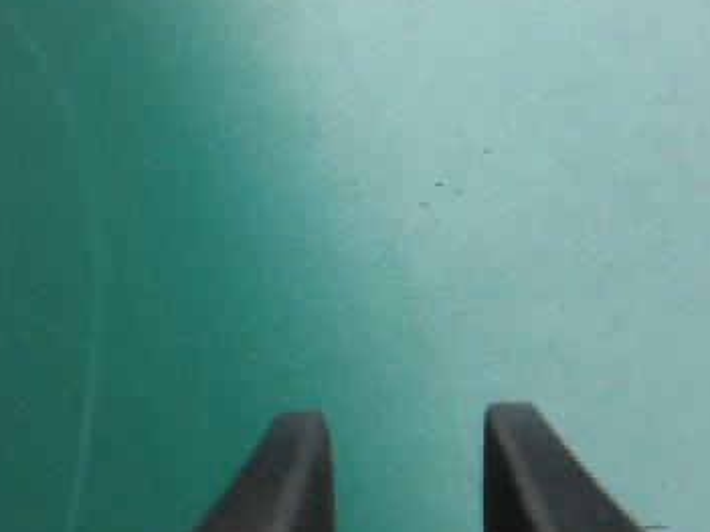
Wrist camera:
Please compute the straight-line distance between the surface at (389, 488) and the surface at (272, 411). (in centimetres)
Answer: 6.2 cm.
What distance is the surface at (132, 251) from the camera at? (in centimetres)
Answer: 48.3 cm.
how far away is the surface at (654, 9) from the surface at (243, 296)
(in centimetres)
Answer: 25.6 cm.
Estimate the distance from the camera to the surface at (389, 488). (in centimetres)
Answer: 38.3 cm.
